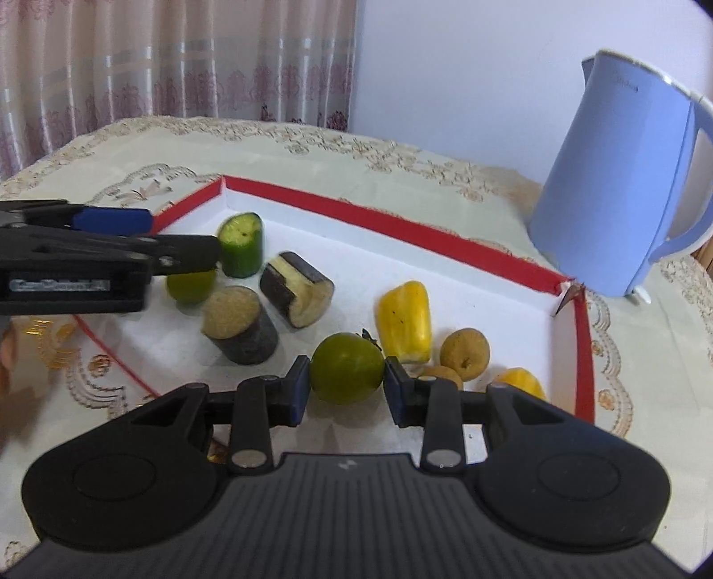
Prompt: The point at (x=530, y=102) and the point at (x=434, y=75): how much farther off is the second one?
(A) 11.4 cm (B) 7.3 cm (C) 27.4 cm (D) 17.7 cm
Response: D

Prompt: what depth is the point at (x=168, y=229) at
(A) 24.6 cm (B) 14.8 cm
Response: A

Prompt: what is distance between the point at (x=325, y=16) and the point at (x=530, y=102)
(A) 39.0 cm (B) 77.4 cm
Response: B

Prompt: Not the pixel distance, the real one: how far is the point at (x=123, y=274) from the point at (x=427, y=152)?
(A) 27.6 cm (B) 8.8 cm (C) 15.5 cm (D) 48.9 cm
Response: D

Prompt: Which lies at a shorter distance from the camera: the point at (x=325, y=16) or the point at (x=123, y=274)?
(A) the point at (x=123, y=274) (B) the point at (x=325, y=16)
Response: A

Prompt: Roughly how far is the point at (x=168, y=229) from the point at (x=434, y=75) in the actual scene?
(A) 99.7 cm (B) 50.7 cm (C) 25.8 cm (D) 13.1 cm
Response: A

